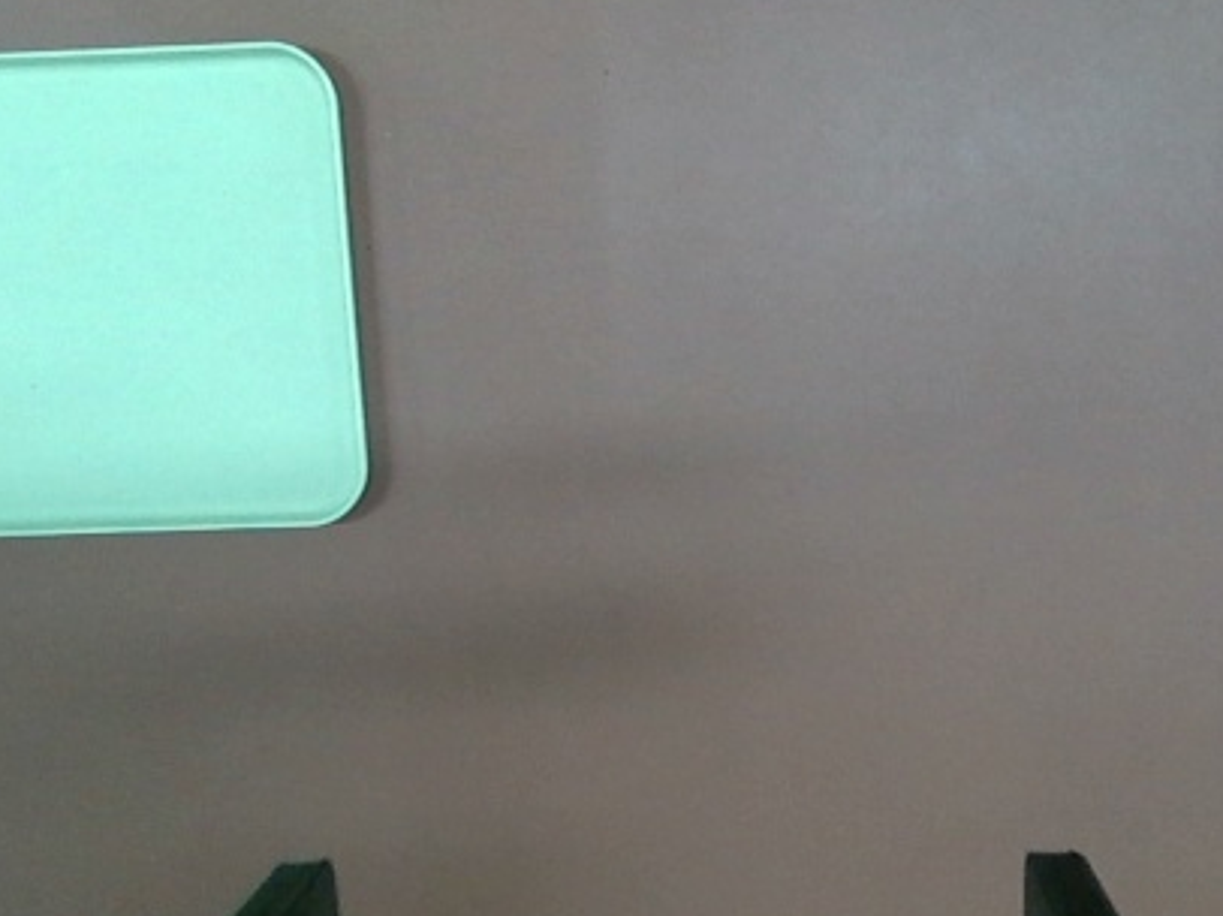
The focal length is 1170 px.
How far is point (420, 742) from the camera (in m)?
0.690
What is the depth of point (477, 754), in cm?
69.1
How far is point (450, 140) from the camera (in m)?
0.637
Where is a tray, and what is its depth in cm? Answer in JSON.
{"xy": [73, 314], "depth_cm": 65.2}
